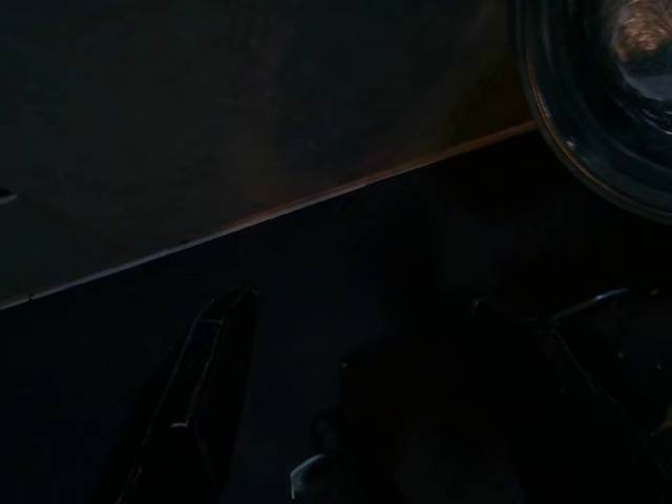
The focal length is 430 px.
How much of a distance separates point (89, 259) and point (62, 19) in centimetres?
43.1

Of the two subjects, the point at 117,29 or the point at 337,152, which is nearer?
the point at 117,29

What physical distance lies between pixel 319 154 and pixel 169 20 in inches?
11.33

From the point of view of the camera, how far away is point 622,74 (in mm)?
207

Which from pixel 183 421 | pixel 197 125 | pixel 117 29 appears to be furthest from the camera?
pixel 197 125

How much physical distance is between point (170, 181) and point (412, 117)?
0.299 m

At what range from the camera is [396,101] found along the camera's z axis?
48.3cm

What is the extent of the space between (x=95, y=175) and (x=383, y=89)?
0.973 ft

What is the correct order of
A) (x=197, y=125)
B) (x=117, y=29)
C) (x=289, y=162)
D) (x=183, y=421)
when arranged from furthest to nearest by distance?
1. (x=289, y=162)
2. (x=197, y=125)
3. (x=117, y=29)
4. (x=183, y=421)

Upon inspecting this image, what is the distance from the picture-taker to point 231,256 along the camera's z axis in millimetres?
712

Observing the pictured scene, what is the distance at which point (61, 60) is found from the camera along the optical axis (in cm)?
26.5

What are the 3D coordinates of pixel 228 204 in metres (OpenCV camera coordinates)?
(-0.152, -0.063, 0.586)

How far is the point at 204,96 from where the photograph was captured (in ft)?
1.136

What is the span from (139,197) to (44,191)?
94 millimetres

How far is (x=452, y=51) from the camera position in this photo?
0.432 m

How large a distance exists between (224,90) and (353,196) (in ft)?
1.383

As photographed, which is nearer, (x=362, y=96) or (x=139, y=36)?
(x=139, y=36)

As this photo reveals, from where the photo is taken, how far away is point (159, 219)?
0.555 m

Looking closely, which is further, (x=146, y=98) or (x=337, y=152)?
(x=337, y=152)

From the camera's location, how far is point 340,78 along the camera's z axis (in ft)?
1.309

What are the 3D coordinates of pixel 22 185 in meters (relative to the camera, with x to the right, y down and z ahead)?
(-0.274, -0.056, 0.368)

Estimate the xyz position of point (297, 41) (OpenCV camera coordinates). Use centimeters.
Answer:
(-3.2, -16.1, 32.8)

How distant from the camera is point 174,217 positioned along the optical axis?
0.566 m
